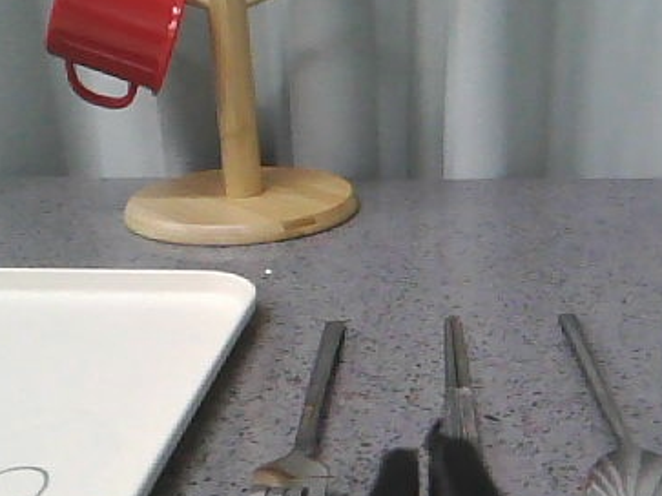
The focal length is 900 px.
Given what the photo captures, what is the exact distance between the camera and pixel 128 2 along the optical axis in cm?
51.8

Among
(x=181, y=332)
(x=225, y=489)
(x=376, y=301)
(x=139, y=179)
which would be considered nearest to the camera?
(x=225, y=489)

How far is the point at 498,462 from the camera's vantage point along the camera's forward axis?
0.308 m

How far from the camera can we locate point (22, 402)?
0.365m

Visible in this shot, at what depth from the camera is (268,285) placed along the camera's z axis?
47.6 cm

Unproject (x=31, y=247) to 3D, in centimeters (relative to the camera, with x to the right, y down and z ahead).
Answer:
(-17.4, 0.0, 54.7)

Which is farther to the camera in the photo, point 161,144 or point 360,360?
point 161,144

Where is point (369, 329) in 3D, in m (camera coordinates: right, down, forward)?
(0.018, 0.038, 0.418)

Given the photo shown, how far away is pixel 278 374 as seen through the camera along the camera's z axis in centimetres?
37.9

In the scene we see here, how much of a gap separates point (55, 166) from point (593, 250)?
1.413 ft

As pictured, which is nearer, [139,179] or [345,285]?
[345,285]

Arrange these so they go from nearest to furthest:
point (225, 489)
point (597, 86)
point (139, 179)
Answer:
point (225, 489)
point (597, 86)
point (139, 179)

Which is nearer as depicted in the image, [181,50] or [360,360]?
[360,360]

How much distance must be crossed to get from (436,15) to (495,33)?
0.044 m

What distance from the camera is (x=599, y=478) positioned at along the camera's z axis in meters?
0.287

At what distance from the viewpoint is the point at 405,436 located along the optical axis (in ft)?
1.073

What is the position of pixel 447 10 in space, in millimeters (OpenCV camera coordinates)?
(82, -166, 627)

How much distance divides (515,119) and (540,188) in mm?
58

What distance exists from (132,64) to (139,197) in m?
0.099

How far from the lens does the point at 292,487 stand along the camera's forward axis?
0.273m

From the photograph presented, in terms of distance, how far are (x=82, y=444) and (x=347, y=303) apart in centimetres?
15.6

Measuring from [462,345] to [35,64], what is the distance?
0.456 m

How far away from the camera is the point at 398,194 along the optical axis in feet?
2.064
